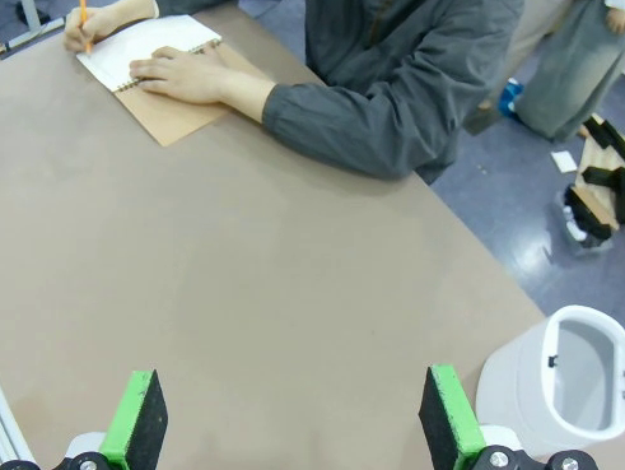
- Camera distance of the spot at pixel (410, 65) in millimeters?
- approx. 575 millimeters
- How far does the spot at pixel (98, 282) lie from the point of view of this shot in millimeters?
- approx. 487 millimeters
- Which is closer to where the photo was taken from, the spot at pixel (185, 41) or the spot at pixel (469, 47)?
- the spot at pixel (469, 47)
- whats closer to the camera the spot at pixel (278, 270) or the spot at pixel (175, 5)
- the spot at pixel (278, 270)
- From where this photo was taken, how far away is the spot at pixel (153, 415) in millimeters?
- approx. 119 millimeters
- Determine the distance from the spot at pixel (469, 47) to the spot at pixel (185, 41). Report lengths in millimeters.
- approx. 454 millimeters
